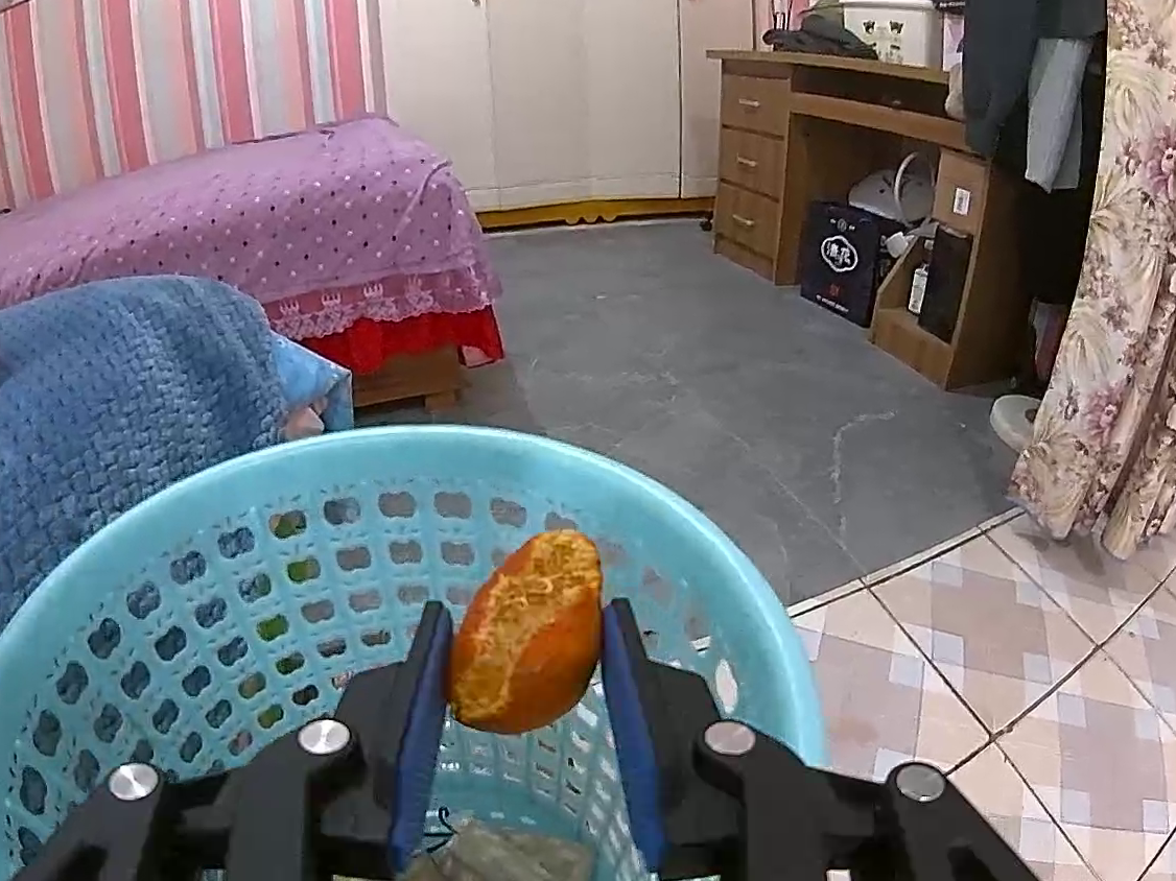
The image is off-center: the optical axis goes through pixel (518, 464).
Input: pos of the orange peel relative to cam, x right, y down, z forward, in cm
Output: (0.0, 3.2, 11.0)
